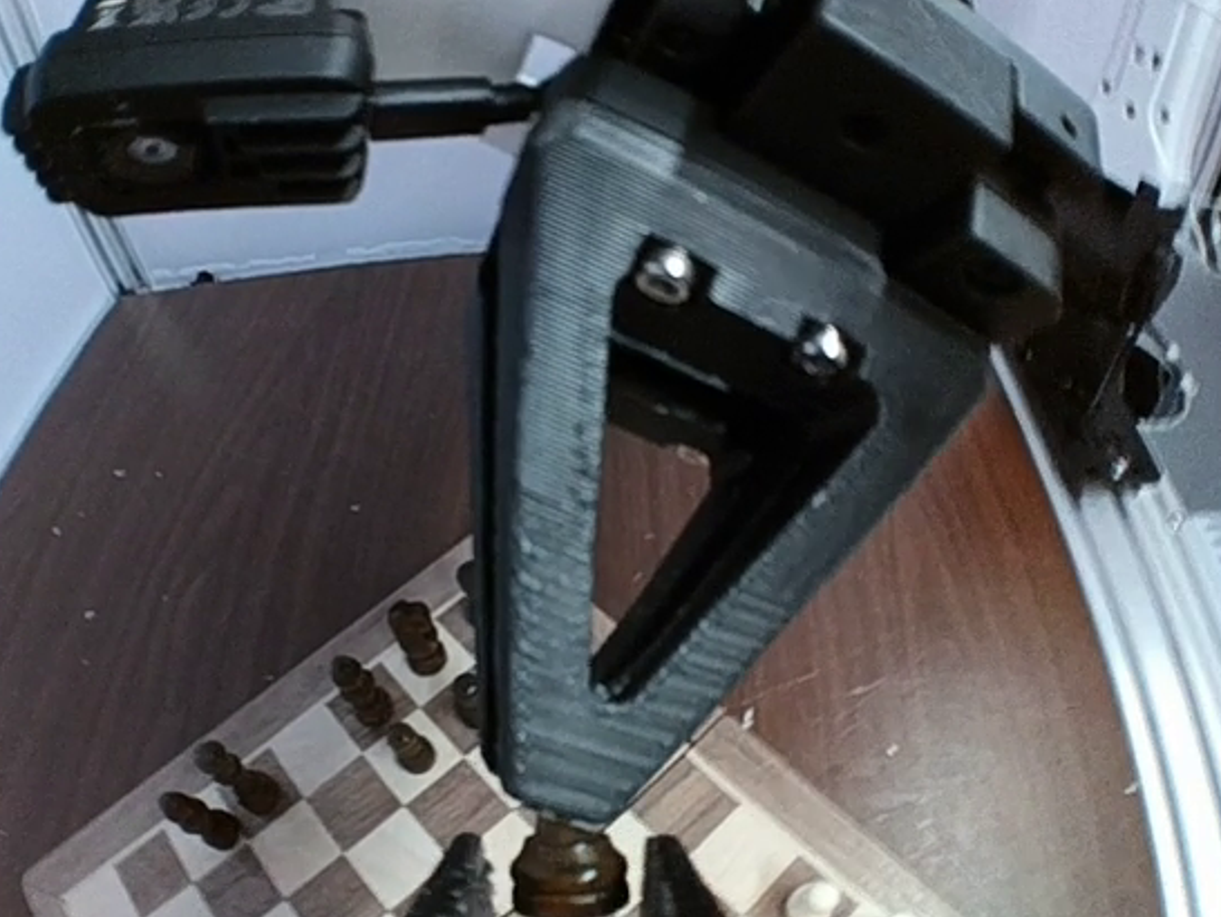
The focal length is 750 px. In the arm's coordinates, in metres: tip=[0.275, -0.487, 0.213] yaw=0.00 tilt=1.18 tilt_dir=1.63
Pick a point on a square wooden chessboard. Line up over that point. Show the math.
Square wooden chessboard: at (144, 909)
Spot straight below the gripper: (567, 868)
Gap right in the image ≈ -0.196 m
Gap up in the image ≈ 0.009 m, after correcting for the viewing angle (in raw pixels, the point is below the landing spot)
Image right, in the arm's axes = (cos(yaw), sin(yaw)) = (cos(0.00), sin(0.00)) = (1.000, 0.000)
Image up, in the arm's axes = (-sin(yaw), cos(yaw)) = (0.000, 1.000)
Move = gap right × image right + gap up × image up = -0.196 × (1.000, 0.000) + 0.009 × (0.000, 1.000) = (-0.196, 0.009) m
Goal = tip + move = (0.275, -0.487) + (-0.196, 0.009) = (0.079, -0.478) m
Length of the move = √((-0.196)² + 0.009²) = 0.196 m
Lined up to begin with (within 0.02 m)? 0.196 ≥ 0.02, so no
